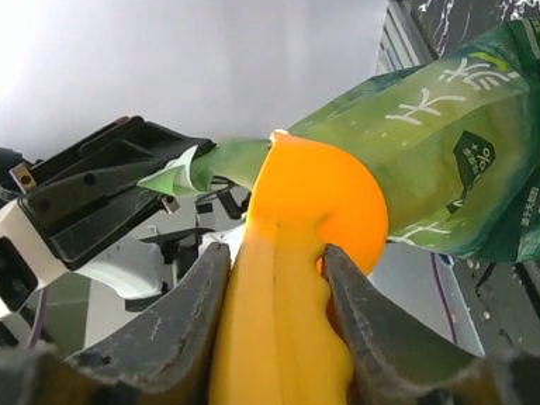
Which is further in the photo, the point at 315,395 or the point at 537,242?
the point at 537,242

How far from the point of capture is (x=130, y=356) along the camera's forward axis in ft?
0.245

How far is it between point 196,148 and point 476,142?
160 millimetres

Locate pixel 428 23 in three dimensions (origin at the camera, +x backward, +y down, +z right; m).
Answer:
(-0.634, -0.211, 0.186)

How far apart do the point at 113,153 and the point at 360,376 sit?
1.110 ft

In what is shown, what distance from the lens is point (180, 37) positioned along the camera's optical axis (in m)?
0.763

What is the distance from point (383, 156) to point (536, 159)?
3.86 inches

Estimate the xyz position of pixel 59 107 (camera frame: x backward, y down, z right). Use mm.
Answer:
(-839, -144, -319)

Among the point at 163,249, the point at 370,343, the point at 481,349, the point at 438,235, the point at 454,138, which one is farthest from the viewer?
the point at 163,249

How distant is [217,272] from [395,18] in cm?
69.3

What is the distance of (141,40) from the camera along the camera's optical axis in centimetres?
75.8

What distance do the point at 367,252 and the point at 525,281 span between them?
36.9cm

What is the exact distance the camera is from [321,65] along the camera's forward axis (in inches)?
32.82

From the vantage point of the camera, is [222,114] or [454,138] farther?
[222,114]

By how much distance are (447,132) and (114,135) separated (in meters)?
0.235

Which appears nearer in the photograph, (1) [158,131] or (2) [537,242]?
(2) [537,242]

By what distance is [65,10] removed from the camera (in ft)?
2.324

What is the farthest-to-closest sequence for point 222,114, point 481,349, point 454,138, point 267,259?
point 222,114
point 481,349
point 454,138
point 267,259

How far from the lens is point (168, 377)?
64 mm

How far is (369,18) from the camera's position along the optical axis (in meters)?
0.774

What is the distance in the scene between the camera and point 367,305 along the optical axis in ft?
0.315

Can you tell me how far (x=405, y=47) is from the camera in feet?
2.333

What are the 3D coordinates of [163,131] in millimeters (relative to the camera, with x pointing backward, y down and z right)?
(-384, -50, -74)
